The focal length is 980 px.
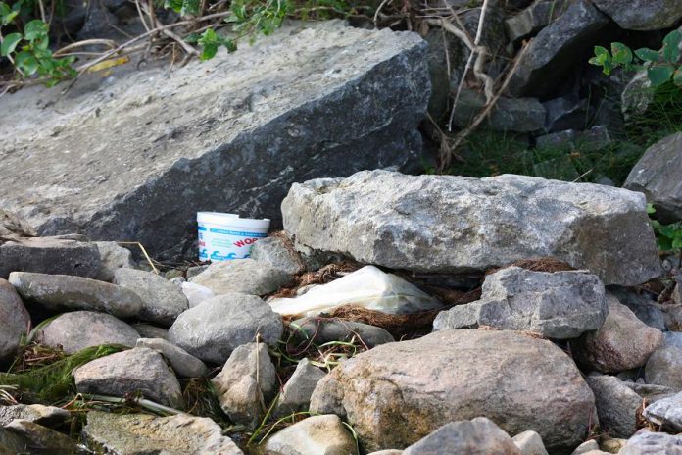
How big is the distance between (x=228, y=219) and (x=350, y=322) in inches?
45.4

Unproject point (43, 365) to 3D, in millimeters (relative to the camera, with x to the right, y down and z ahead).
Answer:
(-1033, 478, 3404)

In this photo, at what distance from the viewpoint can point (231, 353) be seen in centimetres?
344

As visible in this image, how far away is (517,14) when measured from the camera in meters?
6.11

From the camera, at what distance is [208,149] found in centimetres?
470

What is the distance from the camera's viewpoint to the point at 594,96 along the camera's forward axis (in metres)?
6.00

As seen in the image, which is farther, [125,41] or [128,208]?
[125,41]

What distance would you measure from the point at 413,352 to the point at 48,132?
11.0 ft

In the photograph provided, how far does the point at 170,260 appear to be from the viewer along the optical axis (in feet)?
15.6

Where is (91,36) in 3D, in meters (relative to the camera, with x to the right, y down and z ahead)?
(-1.77, -1.35, 6.96)

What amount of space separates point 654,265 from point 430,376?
144 centimetres

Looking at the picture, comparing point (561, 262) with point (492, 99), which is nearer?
point (561, 262)

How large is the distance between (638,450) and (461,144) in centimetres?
334

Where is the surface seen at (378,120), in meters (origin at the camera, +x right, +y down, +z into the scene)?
(0.19, -0.54, 4.96)

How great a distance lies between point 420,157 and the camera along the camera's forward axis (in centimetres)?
546

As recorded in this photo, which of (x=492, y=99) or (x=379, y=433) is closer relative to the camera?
(x=379, y=433)

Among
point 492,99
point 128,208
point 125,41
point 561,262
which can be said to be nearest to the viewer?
point 561,262

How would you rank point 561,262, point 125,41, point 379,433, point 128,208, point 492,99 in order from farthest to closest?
point 125,41 > point 492,99 > point 128,208 > point 561,262 > point 379,433

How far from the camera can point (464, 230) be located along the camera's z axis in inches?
148

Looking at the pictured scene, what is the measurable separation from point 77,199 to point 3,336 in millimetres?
1385

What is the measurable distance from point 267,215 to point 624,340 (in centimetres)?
198

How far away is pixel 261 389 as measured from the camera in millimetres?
3266

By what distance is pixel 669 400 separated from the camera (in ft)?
9.66
